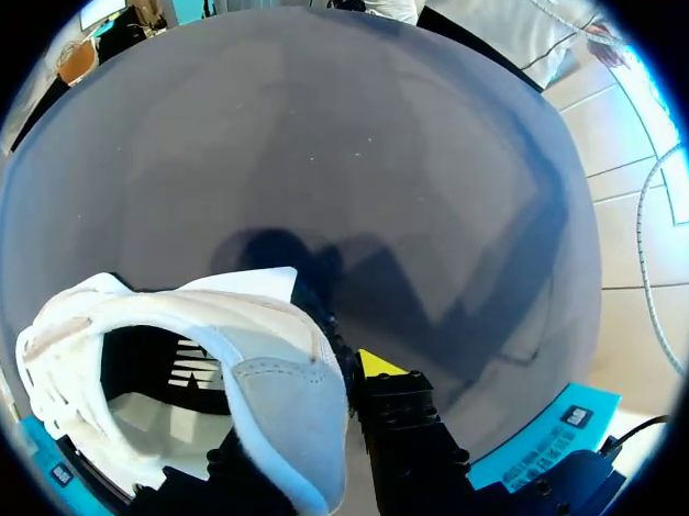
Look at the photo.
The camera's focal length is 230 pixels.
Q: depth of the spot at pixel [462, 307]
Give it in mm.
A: 175 mm
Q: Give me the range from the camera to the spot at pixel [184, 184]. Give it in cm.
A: 13.6 cm
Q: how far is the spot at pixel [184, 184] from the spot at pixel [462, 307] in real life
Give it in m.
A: 0.241 m
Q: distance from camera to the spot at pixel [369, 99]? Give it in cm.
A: 17.7 cm
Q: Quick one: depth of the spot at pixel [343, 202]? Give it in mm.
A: 161 mm
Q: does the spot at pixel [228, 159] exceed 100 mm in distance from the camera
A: yes
